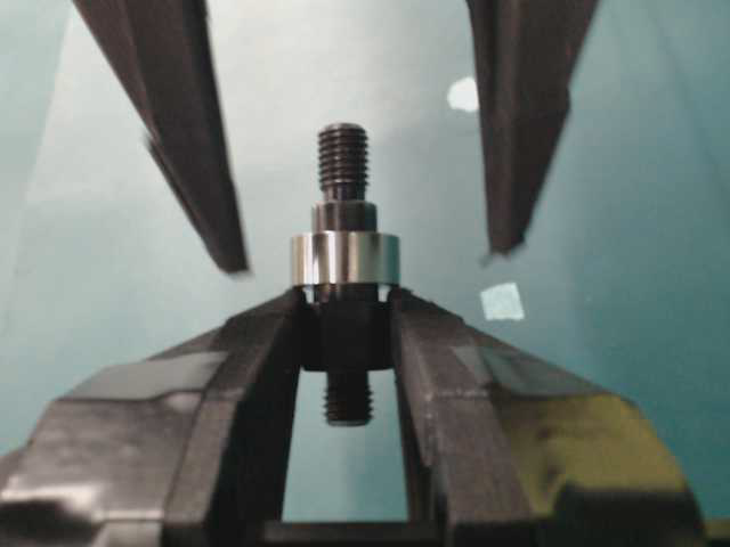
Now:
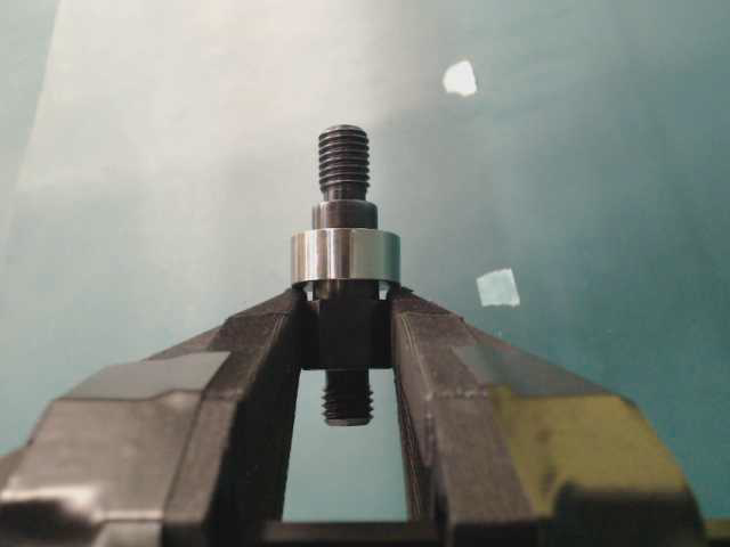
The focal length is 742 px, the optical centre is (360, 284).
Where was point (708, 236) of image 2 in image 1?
[711, 249]
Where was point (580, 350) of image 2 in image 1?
[584, 361]
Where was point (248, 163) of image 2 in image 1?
[254, 178]
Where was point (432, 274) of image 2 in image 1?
[437, 286]
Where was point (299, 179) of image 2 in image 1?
[305, 193]
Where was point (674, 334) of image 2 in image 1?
[678, 345]
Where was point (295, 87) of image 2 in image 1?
[301, 103]
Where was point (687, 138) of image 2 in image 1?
[688, 153]
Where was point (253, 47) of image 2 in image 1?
[260, 65]
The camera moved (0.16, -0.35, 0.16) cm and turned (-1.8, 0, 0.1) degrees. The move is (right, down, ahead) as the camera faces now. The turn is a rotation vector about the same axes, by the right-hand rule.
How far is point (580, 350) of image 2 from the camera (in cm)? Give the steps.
In image 1: (584, 361)
Lens distortion: small
Corrected for the turn = (584, 361) rotated by (1.8, 0, -0.1) degrees = (583, 337)
Parallax in y = 337 - 350 = -13 px
Pixels from centre = 337 - 284 = 53 px
Depth = (focal length · move down - pixels from centre · move ahead) / parallax = (742 · (-0.35) - 53 · 0.16) / (-13) = (-259.7 - 8.48) / (-13) = -268.18 / (-13) = 20.6 cm
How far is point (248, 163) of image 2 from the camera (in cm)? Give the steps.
In image 1: (254, 178)
Lens distortion: small
Corrected for the turn = (254, 178) rotated by (1.8, 0, -0.1) degrees = (253, 154)
Parallax in y = 154 - 163 = -9 px, too small to triangulate
Depth by eye ≈ 26.1 cm
